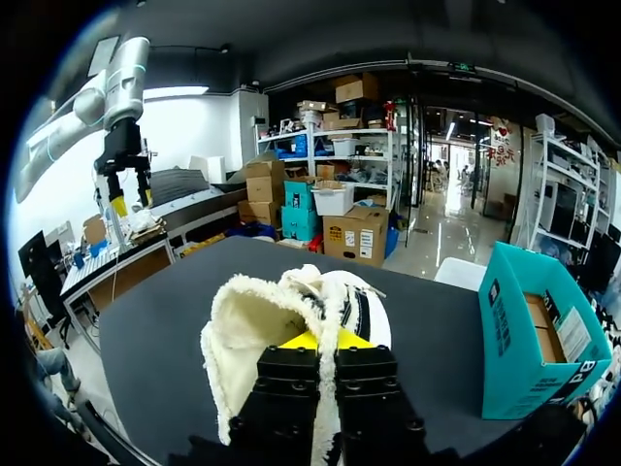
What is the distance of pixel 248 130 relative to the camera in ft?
10.01

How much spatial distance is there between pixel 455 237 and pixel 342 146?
2.12 metres

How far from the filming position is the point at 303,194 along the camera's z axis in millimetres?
1669

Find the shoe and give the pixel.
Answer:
[281, 320]

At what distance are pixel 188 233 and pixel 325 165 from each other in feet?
6.48

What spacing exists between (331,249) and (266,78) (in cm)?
323.4

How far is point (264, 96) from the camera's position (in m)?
3.06

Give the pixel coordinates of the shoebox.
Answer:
[528,330]

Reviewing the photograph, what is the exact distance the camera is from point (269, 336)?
0.12 metres

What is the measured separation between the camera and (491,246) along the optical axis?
2.32 m

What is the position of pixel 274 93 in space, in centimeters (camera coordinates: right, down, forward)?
(-98.6, -303.5, 308.1)

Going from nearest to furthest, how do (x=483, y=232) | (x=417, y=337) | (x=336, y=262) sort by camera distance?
(x=417, y=337) < (x=336, y=262) < (x=483, y=232)

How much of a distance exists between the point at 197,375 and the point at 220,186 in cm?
270.3

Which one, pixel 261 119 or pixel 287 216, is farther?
pixel 261 119

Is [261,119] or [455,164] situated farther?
[455,164]

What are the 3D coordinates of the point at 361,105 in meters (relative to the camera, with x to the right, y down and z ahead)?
(0.470, -1.805, 2.094)

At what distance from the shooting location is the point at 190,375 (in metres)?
0.24

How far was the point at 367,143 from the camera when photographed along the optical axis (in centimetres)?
243.4

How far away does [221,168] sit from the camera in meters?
2.71
